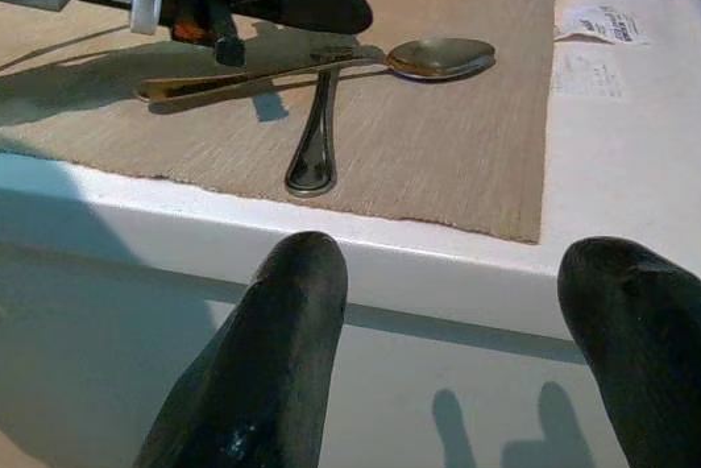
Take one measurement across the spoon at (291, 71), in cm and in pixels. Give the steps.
True size: about 19.8 cm
Endpoints: (138, 84), (494, 54)
Apparent size = sqrt((494 - 138)^2 + (84 - 54)^2) = 357 px
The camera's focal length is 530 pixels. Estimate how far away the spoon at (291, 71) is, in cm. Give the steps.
Depth = focal length * true size / apparent size = 530 * 19.8 / 357 = 29.4 cm
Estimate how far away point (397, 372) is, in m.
0.261
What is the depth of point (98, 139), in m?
0.246
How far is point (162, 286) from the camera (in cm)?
24.8
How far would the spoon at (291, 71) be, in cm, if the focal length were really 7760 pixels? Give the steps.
Depth = focal length * true size / apparent size = 7760 * 19.8 / 357 = 430.4 cm
